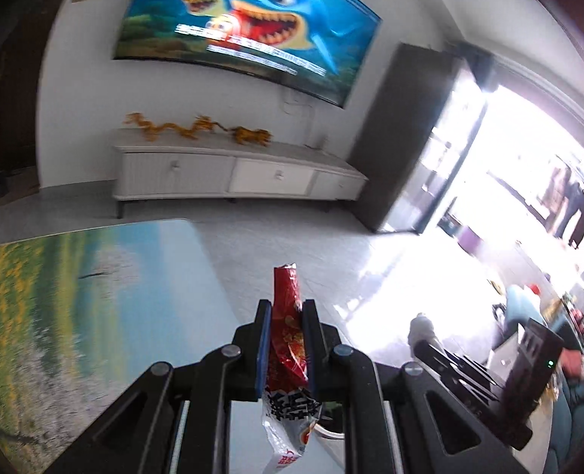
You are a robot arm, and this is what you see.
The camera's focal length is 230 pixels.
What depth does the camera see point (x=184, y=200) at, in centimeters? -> 131.7 cm
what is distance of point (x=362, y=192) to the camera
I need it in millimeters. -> 1948 mm
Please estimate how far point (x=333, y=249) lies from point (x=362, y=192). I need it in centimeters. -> 74.6 cm
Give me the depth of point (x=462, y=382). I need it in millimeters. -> 129 mm
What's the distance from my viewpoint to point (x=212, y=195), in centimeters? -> 124.3 cm
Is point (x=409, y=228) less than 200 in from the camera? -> Yes
